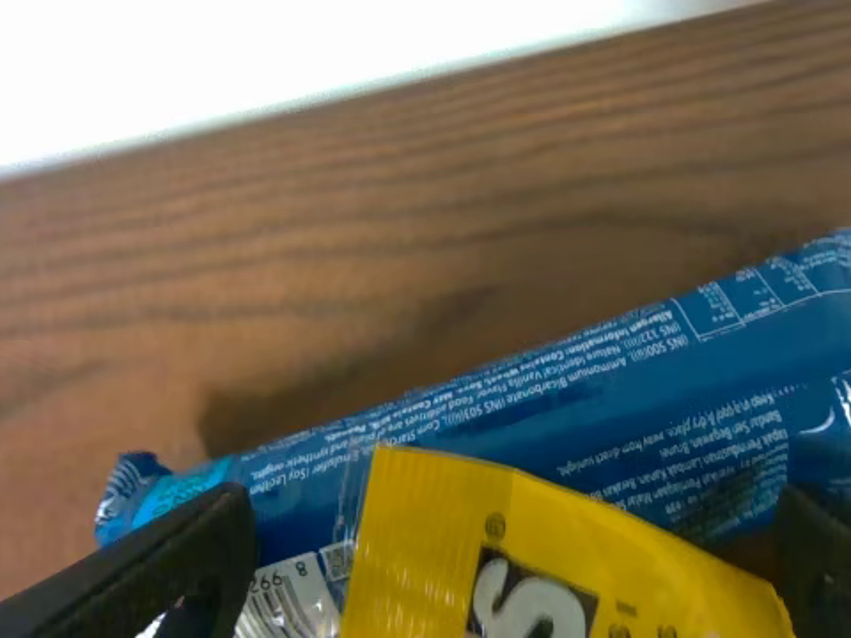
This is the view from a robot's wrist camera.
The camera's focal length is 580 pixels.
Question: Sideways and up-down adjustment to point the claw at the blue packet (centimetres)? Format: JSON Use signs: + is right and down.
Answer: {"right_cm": 3.9, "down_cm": -2.2}

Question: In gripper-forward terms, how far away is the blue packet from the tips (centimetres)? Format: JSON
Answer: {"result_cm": 0.8}

